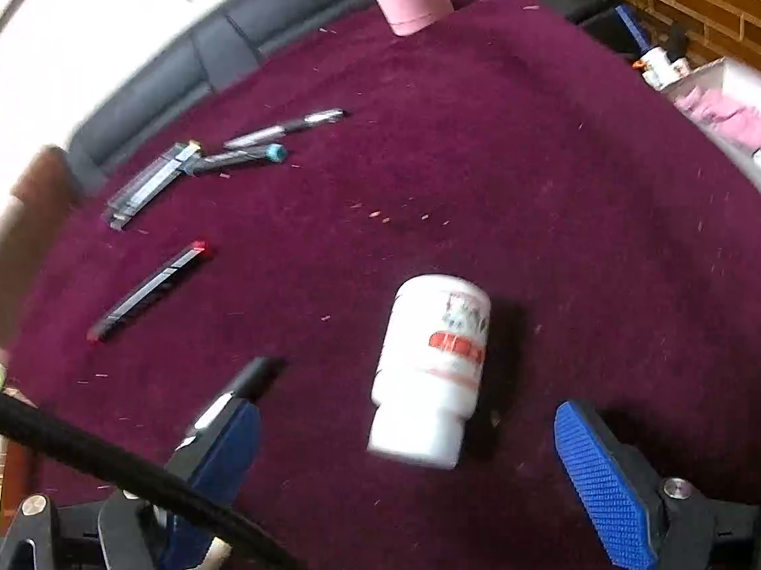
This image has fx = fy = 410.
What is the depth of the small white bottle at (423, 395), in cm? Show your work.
True size ~ 6.5 cm
Endpoints: (409, 461), (450, 276)
Size in the image = sqrt((450 - 409)**2 + (461 - 276)**2) = 189 px
Depth = focal length * true size / size in the image = 410 * 6.5 / 189 = 14.1 cm
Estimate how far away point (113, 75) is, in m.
1.241
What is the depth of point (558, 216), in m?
0.180
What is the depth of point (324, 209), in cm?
25.5
